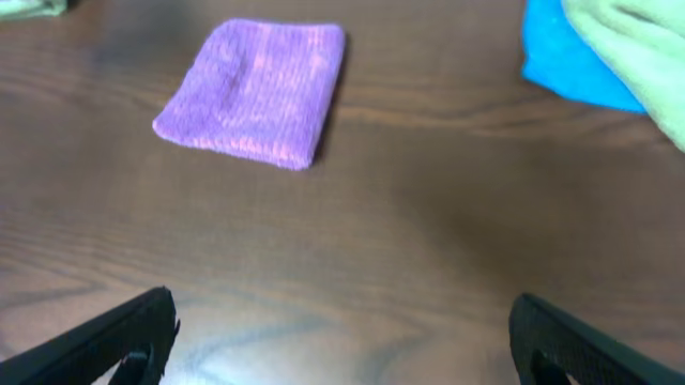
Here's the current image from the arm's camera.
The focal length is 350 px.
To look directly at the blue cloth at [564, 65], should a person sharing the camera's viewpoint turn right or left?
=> right
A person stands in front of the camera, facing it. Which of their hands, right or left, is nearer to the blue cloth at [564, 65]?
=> left
